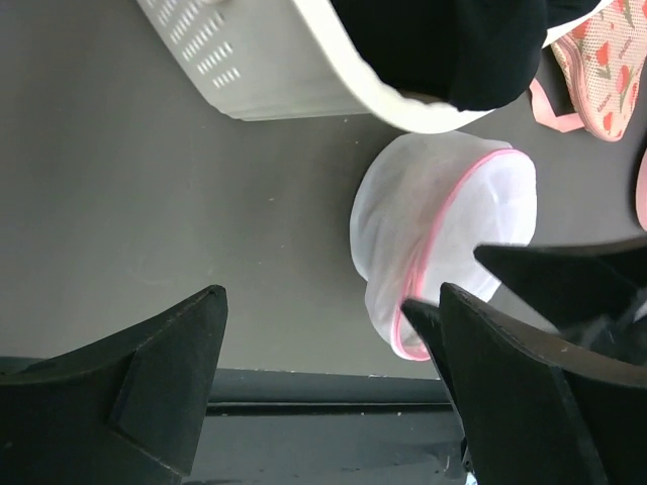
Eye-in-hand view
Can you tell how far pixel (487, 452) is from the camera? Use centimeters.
10.2cm.

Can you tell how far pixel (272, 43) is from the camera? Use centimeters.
13.4cm.

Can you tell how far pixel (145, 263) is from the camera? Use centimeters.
27.8cm.

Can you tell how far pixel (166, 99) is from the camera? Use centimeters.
26.3cm.

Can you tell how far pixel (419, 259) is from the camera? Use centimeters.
26.3cm.

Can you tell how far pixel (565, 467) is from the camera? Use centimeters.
7.0cm.

